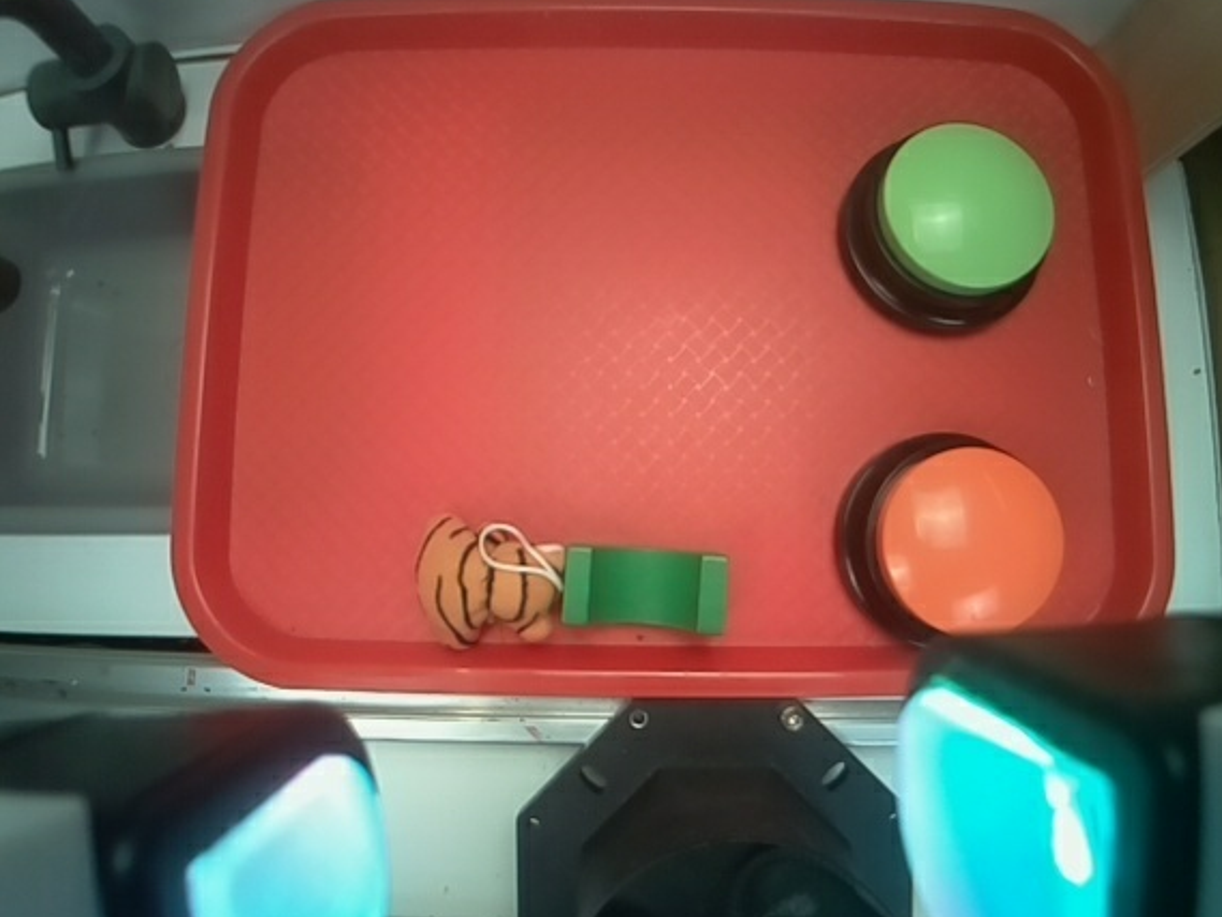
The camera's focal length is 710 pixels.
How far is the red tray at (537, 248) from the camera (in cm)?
29.7
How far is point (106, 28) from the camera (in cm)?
27.3
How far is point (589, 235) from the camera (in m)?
0.305
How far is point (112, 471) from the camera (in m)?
0.297
